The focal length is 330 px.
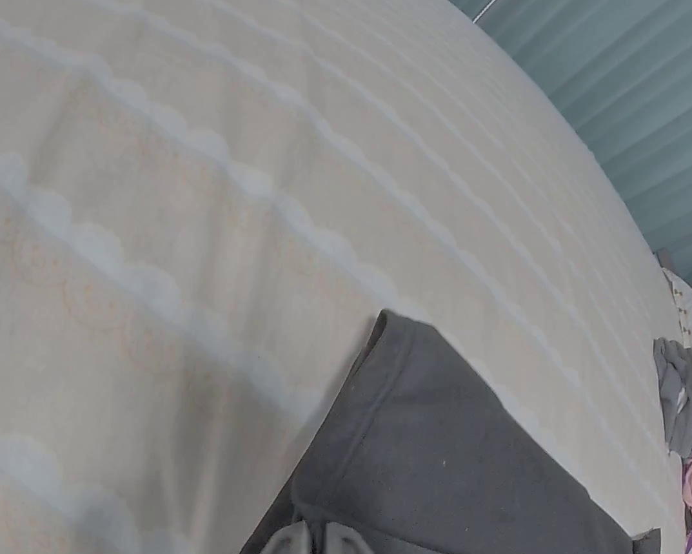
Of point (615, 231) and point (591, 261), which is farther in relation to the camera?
point (615, 231)

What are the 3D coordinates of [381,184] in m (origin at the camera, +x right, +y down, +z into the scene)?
(0.023, -0.060, 0.221)

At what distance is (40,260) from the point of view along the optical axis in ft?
0.323

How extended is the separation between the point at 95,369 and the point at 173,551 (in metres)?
0.069

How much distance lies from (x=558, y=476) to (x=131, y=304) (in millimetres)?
283

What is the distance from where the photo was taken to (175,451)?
95 millimetres

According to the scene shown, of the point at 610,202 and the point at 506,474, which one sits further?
the point at 610,202

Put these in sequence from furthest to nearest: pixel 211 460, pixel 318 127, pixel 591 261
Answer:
pixel 591 261
pixel 318 127
pixel 211 460

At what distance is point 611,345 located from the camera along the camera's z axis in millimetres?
358

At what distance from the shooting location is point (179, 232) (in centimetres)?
13.4

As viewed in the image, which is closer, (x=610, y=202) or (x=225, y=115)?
(x=225, y=115)

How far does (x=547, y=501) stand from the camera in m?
0.176

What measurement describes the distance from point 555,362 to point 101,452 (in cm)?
31.1

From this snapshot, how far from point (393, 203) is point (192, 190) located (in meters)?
0.123

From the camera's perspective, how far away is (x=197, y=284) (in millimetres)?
128

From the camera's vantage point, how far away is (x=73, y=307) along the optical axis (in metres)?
0.098

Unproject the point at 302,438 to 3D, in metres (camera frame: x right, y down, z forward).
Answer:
(-0.017, 0.063, 0.121)

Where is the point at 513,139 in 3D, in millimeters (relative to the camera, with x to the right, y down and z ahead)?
(233, -202, 450)

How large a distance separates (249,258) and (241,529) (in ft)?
0.362

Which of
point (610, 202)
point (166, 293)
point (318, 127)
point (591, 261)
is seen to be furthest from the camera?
point (610, 202)

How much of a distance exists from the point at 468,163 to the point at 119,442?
0.339m

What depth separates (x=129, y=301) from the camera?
11.1cm

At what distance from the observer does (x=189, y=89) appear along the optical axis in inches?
6.93
